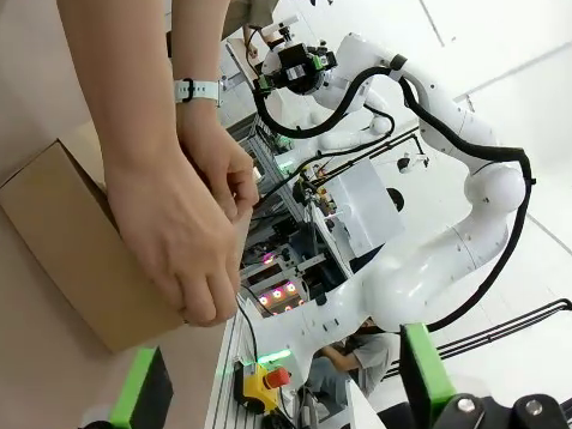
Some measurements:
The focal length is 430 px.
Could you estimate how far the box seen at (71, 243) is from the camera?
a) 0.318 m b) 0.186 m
a) 0.318 m
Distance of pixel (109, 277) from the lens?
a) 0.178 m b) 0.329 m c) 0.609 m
b) 0.329 m
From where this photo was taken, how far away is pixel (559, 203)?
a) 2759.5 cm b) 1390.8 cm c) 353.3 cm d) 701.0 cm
c) 353.3 cm
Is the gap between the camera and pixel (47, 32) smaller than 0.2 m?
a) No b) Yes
a) No
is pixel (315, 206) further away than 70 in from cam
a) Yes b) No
a) Yes
